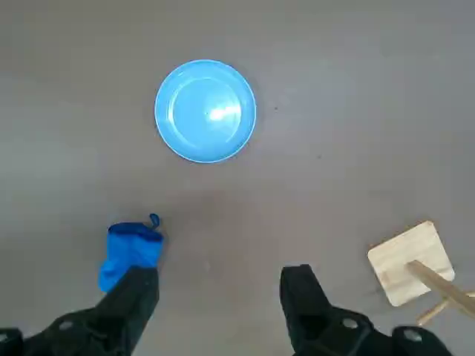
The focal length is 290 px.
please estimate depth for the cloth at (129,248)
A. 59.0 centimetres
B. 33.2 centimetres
A. 59.0 centimetres
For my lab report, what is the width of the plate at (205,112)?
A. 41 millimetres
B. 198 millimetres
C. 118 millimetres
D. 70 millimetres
B. 198 millimetres
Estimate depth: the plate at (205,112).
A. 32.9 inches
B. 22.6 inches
B. 22.6 inches
